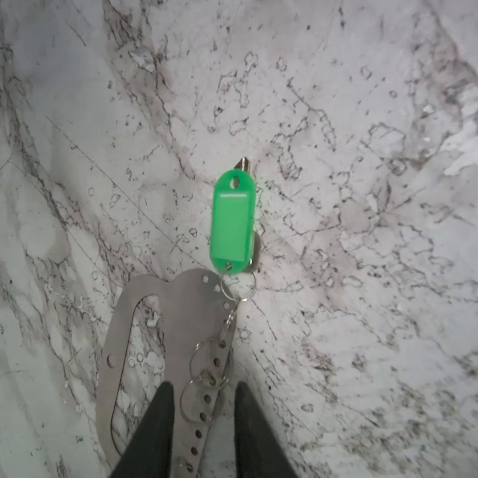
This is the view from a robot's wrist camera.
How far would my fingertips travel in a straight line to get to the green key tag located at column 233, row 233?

7.0 cm.

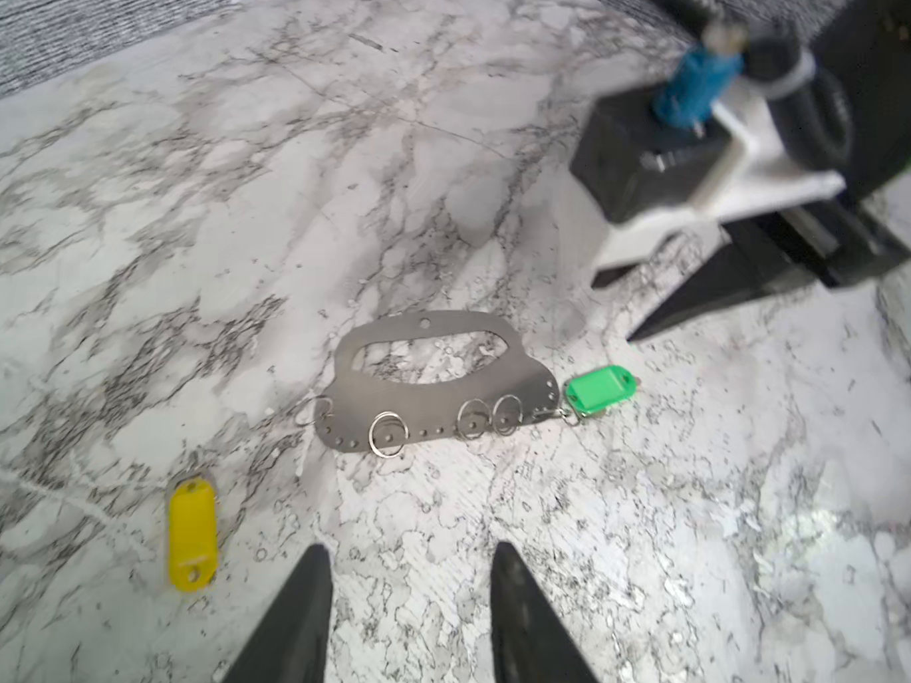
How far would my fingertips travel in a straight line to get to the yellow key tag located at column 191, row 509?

17.6 cm.

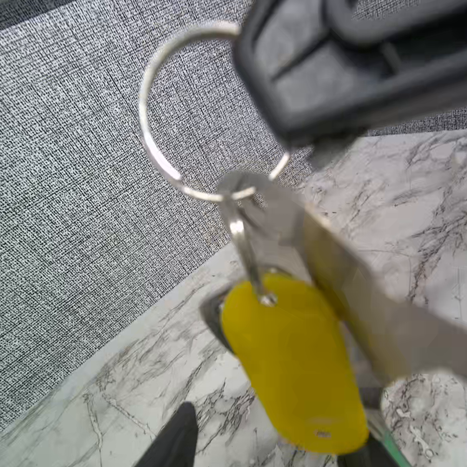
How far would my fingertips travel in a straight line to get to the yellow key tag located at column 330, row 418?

3.7 cm.

